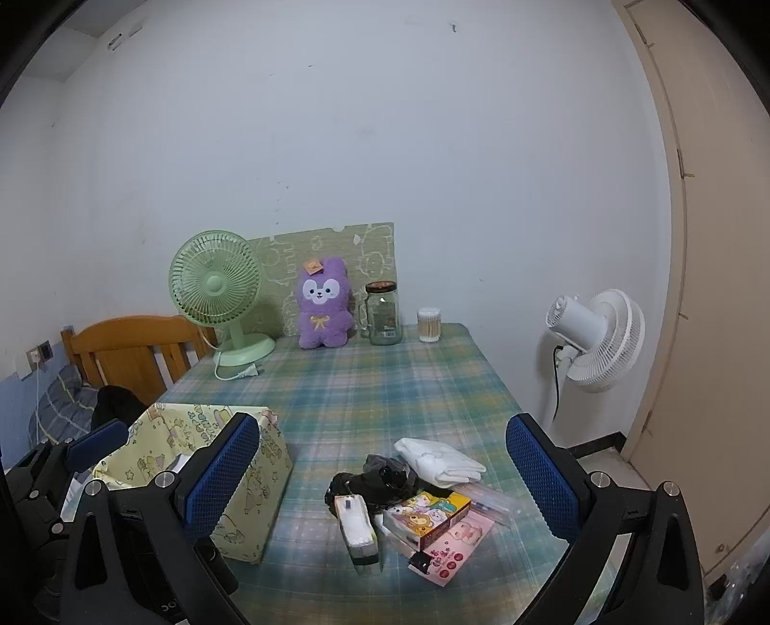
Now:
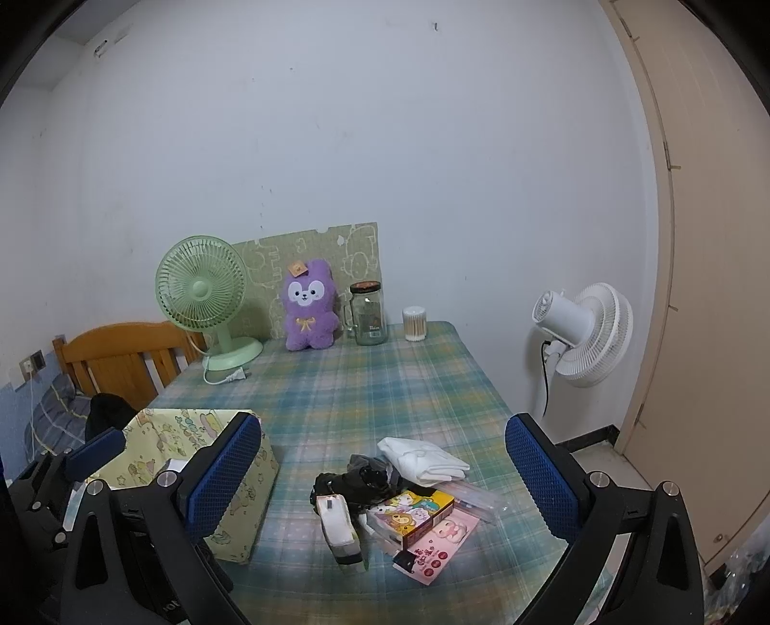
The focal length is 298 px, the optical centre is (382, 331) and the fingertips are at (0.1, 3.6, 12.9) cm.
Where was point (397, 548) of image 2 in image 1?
[413, 549]
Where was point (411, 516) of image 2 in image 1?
[428, 517]
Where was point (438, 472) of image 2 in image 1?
[456, 474]
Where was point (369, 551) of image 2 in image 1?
[384, 552]
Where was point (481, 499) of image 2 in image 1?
[496, 502]
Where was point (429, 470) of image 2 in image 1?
[446, 471]
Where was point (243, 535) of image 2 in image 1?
[256, 534]
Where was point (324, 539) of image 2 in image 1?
[340, 539]
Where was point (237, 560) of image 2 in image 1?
[249, 559]
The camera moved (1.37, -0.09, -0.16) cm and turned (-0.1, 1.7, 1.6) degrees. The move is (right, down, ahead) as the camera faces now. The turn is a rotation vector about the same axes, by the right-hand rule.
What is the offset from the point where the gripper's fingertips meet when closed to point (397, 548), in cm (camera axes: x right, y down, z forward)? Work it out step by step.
In image 1: (413, 549)
Lens distortion: too large to triangulate
Estimated depth ~ 22.1 cm
Right of the camera ~ 1.4 cm
Down from the camera ~ 20.1 cm
From the fingertips = (right, down, depth) - fingertips = (1.4, 20.1, 22.1) - (0.1, 3.6, 12.9) = (1.3, 16.5, 9.2) cm
Between the fingers? no
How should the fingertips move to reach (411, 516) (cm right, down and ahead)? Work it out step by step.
In image 1: (428, 517)
Lens distortion: too large to triangulate
Estimated depth ~ 23.3 cm
Right of the camera ~ 2.6 cm
Down from the camera ~ 16.9 cm
From the fingertips = (right, down, depth) - fingertips = (2.6, 16.9, 23.3) - (0.1, 3.6, 12.9) = (2.5, 13.3, 10.4) cm
Between the fingers? no
